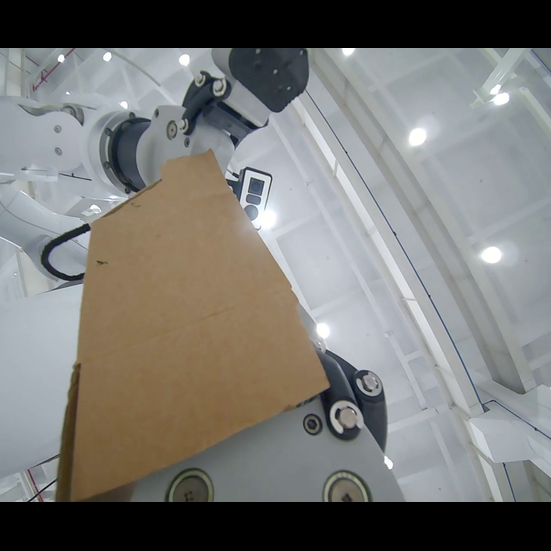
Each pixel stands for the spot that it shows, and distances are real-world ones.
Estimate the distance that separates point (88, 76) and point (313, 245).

approx 7.39 m

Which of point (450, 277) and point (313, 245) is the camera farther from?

Looks like point (313, 245).

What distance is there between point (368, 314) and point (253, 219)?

About 5.48 m, straight-line.

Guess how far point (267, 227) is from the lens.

Somewhere near 5.89 m.

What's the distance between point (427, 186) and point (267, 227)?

roughly 3.73 m

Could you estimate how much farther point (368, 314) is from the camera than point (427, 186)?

That's about 1.21 m.

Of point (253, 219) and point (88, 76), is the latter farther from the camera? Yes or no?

yes

